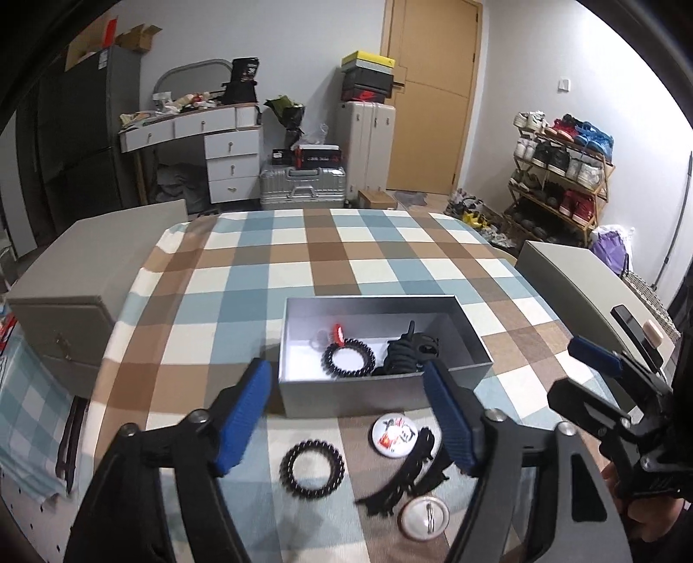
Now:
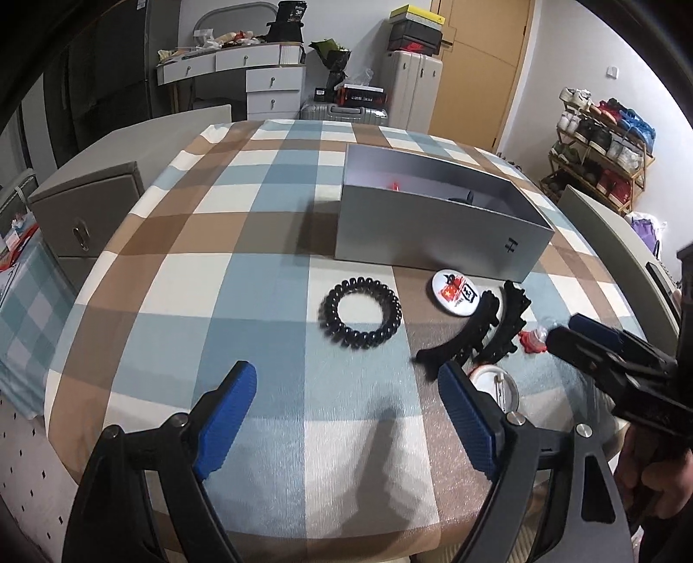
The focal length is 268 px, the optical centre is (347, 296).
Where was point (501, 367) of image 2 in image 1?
[434, 495]
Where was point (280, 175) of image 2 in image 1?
[233, 308]
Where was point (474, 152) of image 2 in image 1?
[427, 221]
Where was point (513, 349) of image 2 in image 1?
[446, 478]
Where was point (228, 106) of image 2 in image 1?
[182, 200]
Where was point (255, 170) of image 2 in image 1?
[209, 301]
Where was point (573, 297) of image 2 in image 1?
[524, 395]
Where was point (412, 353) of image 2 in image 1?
[355, 497]
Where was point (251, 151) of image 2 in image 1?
[205, 270]
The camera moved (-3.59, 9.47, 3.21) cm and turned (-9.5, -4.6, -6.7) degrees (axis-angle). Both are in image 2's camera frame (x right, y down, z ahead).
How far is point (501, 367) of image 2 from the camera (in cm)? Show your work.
Match in image 1: (434, 495)
Lens distortion: too large to triangulate
Estimated depth ≈ 15.7 cm
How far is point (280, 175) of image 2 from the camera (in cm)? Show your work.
Match in image 1: (233, 308)
Lens distortion: too large to triangulate
Estimated depth ≈ 29.7 cm
